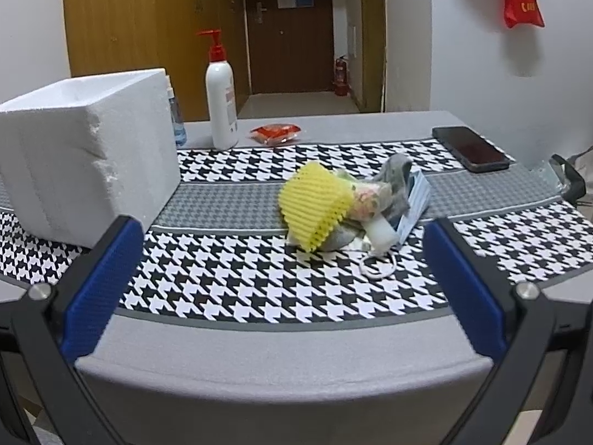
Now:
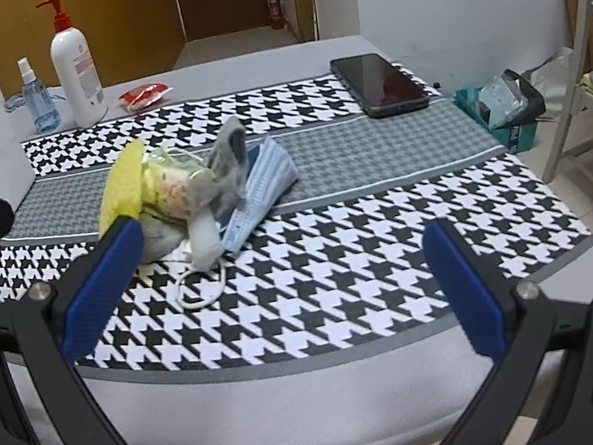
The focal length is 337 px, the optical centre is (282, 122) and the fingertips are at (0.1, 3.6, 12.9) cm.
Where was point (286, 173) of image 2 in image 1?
[427, 198]
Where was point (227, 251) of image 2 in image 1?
[395, 243]
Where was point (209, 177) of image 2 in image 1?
[390, 191]
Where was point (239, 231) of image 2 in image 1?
[404, 230]
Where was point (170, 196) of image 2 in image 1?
[359, 201]
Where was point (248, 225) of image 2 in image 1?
[409, 228]
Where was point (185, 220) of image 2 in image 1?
[361, 222]
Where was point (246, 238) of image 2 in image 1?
[406, 237]
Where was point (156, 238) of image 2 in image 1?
[339, 233]
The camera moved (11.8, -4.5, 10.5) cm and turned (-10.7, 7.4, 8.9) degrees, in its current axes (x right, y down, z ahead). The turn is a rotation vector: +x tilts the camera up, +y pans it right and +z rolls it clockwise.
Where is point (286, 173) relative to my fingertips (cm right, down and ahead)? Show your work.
Match in image 1: (427, 198)
Lens distortion: too large to triangulate
Depth ~ 26.4 cm
Right of the camera = (x - centre x) * depth / focal length = (286 - 282) * 26.4 / 337 = 0.3 cm
Down from the camera = (y - centre y) * depth / focal length = (173 - 122) * 26.4 / 337 = 4.0 cm
From the fingertips = (right, down, depth) - fingertips = (0.3, 4.0, 26.4) - (0.1, 3.6, 12.9) = (0.2, 0.4, 13.5) cm
If I closed now, would that point be between the fingertips? no
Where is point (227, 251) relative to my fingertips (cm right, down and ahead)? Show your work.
Match in image 1: (395, 243)
Lens distortion: too large to triangulate
Depth ~ 22.5 cm
Right of the camera ~ -3.9 cm
Down from the camera ~ 9.2 cm
From the fingertips = (right, down, depth) - fingertips = (-3.9, 9.2, 22.5) - (0.1, 3.6, 12.9) = (-4.0, 5.6, 9.6) cm
If I closed now, would that point be between the fingertips? no
